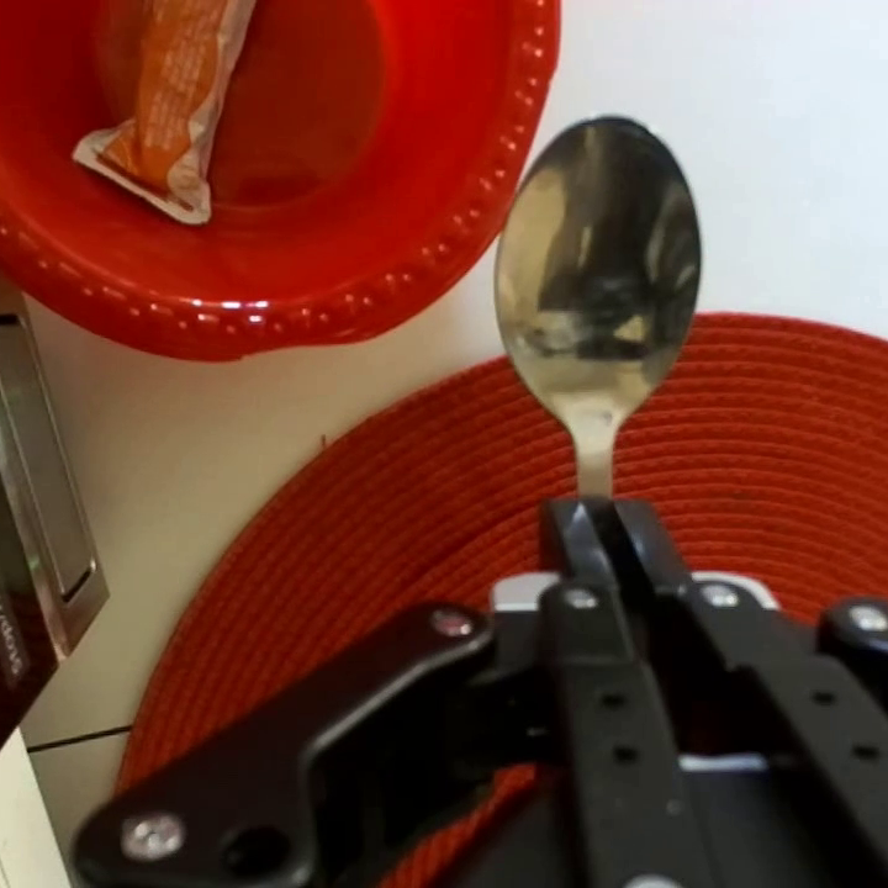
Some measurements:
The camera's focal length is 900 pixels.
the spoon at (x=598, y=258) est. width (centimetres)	3.8
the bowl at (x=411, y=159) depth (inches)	9.2
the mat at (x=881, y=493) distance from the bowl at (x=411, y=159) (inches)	7.1
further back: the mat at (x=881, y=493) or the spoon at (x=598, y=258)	mat
